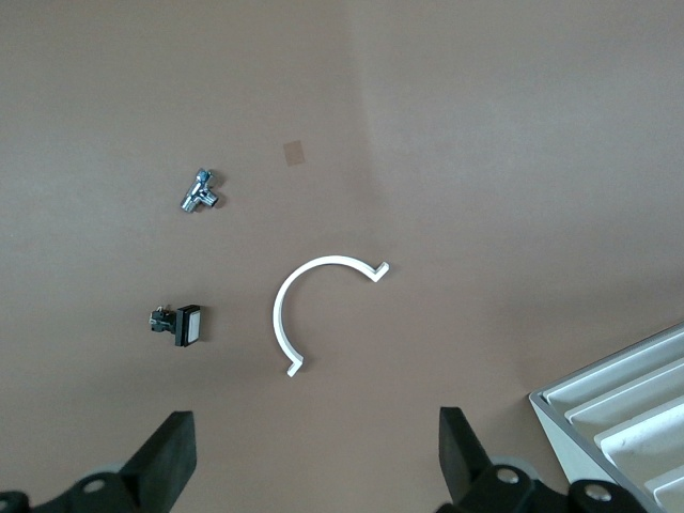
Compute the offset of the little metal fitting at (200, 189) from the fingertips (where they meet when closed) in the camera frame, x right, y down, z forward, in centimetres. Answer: -17.6, -15.4, 36.8
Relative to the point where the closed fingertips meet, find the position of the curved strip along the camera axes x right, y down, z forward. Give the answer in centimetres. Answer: -1.5, -6.2, 38.5
